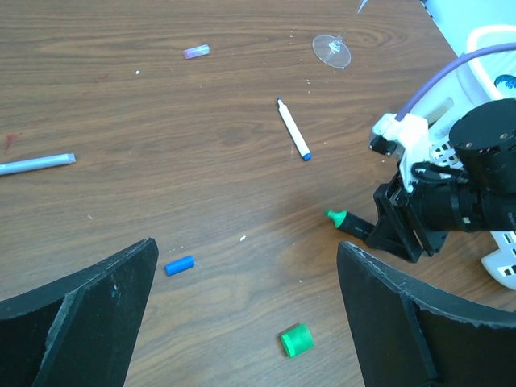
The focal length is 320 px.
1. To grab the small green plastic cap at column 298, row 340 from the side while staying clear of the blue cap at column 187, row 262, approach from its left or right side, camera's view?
Right.
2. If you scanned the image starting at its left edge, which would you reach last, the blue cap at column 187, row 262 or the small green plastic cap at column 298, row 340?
The small green plastic cap.
